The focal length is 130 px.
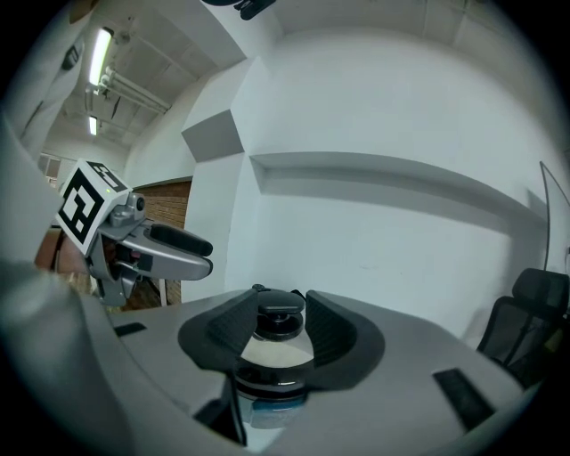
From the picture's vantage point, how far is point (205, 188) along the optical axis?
2.067 ft

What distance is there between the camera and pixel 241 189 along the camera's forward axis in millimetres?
576

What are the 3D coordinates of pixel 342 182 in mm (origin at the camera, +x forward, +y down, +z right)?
(581, -204, 264)

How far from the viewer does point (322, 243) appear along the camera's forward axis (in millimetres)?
597

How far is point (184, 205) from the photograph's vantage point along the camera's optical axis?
1002 millimetres

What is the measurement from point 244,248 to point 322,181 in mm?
503

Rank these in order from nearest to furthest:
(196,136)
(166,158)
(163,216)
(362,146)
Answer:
(362,146)
(196,136)
(166,158)
(163,216)

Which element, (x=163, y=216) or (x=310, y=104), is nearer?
(x=310, y=104)

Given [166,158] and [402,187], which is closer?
[402,187]

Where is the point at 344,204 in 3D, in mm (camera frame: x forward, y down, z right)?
(574, -97, 265)

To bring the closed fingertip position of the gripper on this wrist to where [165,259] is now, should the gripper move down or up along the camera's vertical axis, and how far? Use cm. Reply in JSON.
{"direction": "up", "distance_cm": 2.0}

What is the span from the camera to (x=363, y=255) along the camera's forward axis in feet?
1.75

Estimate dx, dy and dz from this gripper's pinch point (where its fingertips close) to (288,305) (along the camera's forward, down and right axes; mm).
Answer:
(96, 77, 11)

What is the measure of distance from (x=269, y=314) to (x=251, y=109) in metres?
0.79

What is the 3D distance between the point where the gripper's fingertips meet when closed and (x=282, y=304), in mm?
124

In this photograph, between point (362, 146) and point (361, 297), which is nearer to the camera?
point (362, 146)

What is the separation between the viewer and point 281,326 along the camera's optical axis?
19.5 cm

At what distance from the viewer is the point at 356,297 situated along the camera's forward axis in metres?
0.53

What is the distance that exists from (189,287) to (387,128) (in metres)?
1.24

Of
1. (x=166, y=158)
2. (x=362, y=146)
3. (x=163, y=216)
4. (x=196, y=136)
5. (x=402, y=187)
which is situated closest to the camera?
(x=362, y=146)

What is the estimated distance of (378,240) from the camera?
0.52 metres

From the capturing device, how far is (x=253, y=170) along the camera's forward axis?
0.63 m

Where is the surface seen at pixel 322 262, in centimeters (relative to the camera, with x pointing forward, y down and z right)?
(59.1, 16.6, 17.0)

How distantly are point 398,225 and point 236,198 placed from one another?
0.72 meters

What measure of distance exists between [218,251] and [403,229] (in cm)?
82.9

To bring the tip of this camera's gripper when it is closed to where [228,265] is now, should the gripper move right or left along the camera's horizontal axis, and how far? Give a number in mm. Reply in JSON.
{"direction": "left", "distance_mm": 248}

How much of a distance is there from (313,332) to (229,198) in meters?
0.58
